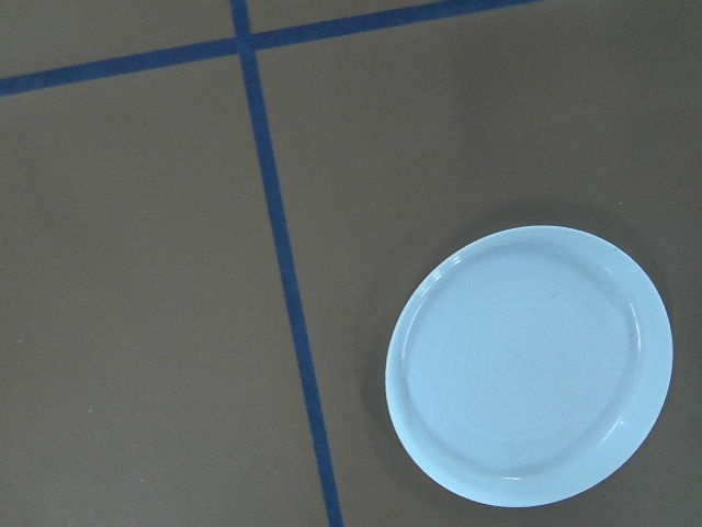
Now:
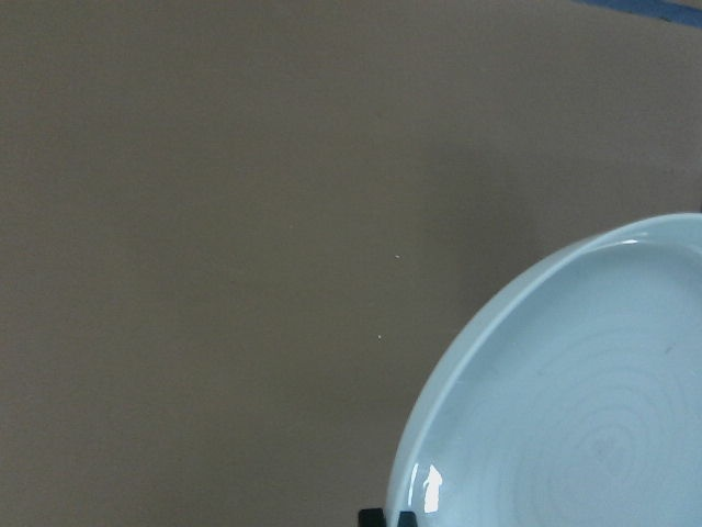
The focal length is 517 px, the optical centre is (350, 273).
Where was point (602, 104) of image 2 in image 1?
out of view
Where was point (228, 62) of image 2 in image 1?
[476, 104]
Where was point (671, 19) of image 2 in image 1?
out of view
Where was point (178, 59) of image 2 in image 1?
[445, 113]
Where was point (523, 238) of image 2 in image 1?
out of view
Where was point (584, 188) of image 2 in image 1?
out of view
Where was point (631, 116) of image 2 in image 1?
out of view
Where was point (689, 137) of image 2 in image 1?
out of view
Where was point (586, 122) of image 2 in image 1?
out of view
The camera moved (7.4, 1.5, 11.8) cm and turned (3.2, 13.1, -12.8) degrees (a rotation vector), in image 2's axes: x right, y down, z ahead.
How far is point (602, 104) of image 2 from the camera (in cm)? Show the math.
In image 1: out of view, so can't triangulate
Estimated depth ≈ 26.6 cm
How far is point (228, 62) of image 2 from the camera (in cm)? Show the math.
In image 1: (476, 104)
Lens distortion: small
With the camera's turn undone = (476, 104) rotated by (-3.2, -13.1, 12.8) degrees = (385, 158)
Parallax in x = 385 − 228 = 157 px
Pixels from centre = 385 − 350 = 35 px
Depth = (focal length × move right − pixels from centre × move ahead) / parallax = (517 × 7.4 − 35 × 11.8) / 157 = (3825.8 − 413) / 157 = 3412.8 / 157 = 21.7 cm
